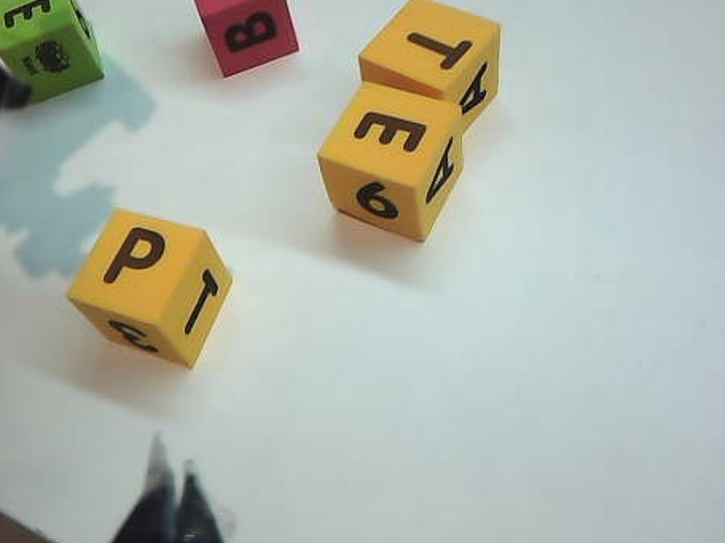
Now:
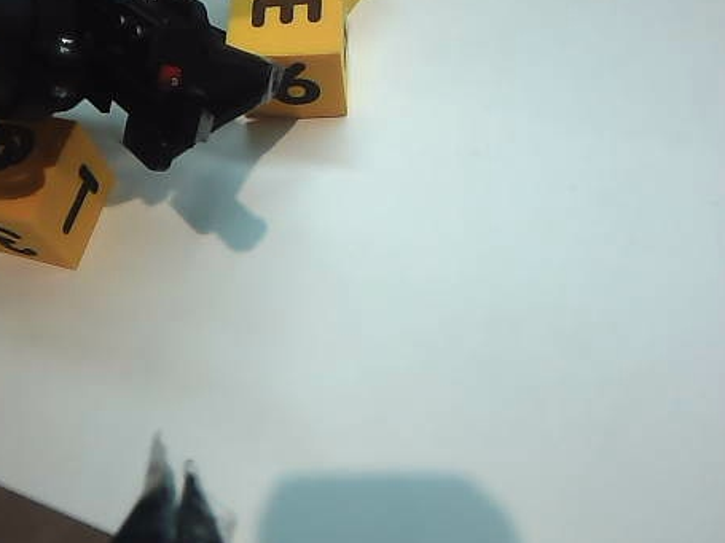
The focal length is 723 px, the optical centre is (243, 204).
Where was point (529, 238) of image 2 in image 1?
[652, 373]
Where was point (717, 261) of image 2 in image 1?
out of view
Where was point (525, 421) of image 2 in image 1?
out of view
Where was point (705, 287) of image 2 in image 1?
out of view
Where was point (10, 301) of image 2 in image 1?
[128, 394]
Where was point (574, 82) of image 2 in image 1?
[698, 213]
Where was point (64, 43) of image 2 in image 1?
moved
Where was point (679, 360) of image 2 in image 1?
out of view
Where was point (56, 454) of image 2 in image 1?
out of view
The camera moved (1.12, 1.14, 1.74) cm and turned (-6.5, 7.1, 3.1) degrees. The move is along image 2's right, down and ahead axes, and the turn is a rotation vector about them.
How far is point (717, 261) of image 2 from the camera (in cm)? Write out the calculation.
Match in image 1: out of view, so can't triangulate
Estimated depth: about 28.6 cm
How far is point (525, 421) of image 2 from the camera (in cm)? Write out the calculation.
Match in image 1: out of view, so can't triangulate
Estimated depth: about 27.1 cm
